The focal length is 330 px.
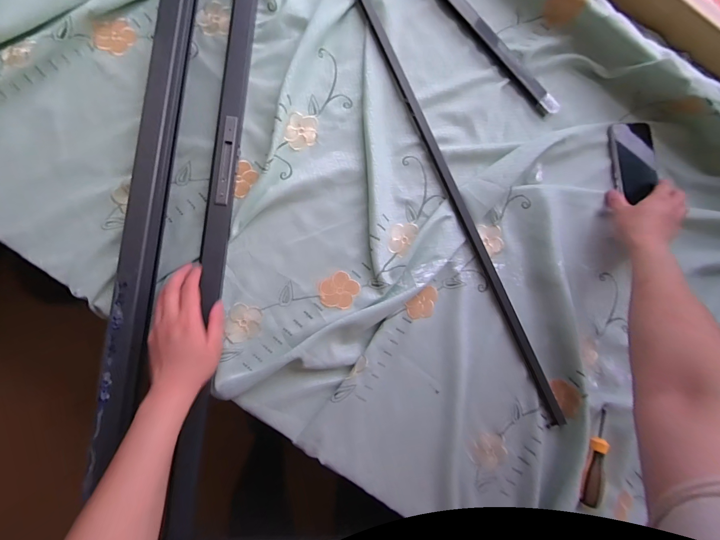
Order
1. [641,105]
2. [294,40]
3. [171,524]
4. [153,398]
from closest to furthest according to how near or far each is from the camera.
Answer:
[153,398], [171,524], [294,40], [641,105]

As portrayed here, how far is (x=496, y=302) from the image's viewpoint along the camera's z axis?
0.538 m

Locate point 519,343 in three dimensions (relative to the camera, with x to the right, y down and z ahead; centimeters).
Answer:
(26.1, 12.0, 53.3)

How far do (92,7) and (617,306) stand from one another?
953mm

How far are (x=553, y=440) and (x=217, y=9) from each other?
2.913ft

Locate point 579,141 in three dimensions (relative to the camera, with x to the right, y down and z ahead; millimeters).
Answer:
(371, -218, 552)

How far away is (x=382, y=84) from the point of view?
0.541 m

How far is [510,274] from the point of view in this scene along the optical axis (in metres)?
0.553

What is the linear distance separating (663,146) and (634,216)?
22.7cm

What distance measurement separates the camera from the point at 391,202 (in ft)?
1.743

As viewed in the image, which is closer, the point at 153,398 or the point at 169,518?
the point at 153,398

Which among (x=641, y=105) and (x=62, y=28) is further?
(x=641, y=105)

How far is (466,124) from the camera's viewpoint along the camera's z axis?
55.8 cm

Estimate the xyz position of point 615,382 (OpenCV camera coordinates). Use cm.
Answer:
(43.0, 19.0, 55.0)

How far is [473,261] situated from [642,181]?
13.47 inches

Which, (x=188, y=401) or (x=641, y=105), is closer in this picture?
(x=188, y=401)

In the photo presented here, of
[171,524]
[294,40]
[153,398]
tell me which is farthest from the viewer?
[294,40]

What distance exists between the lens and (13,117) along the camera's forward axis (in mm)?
480

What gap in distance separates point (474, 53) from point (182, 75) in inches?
19.00

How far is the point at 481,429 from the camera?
533 millimetres

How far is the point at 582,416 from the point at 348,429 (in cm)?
37.4

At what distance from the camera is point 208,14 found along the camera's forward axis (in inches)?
20.64

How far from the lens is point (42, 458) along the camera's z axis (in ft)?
4.029
